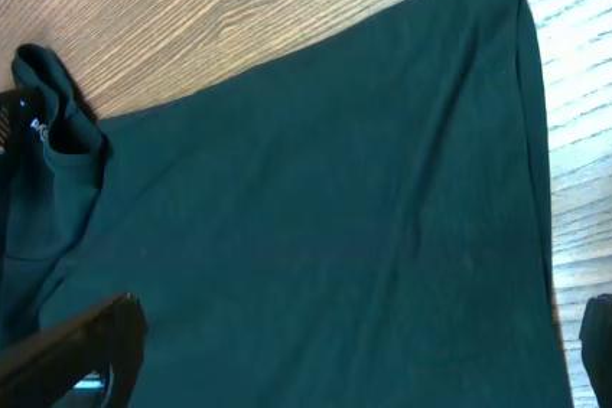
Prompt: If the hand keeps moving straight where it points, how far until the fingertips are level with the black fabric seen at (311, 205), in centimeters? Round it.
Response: Roughly 18 centimeters

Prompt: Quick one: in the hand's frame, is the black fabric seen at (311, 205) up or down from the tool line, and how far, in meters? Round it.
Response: Down by 0.09 meters

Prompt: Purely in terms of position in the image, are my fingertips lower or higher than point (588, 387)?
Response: Higher

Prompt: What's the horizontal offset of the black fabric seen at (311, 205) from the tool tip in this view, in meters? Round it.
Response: Left by 0.03 meters

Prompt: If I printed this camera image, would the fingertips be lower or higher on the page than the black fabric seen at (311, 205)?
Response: Lower

